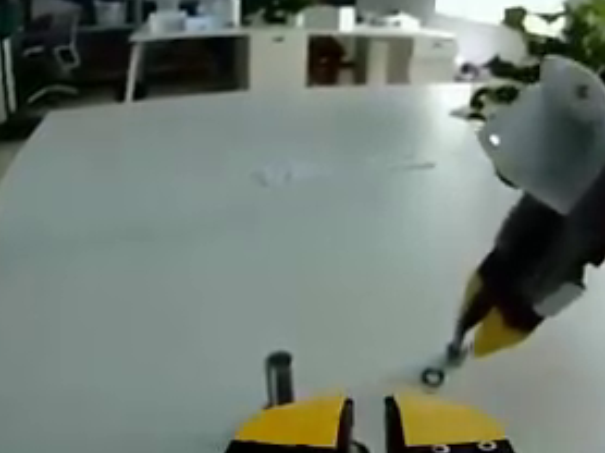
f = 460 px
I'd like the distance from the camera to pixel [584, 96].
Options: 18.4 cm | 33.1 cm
18.4 cm
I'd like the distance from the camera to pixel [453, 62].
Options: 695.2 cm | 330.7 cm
330.7 cm
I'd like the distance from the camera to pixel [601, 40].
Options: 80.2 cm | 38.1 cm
80.2 cm
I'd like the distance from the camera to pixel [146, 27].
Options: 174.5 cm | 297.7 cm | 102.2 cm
297.7 cm
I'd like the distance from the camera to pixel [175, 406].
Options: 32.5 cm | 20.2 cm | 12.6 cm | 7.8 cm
32.5 cm
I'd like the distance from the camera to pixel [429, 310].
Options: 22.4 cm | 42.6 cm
42.6 cm
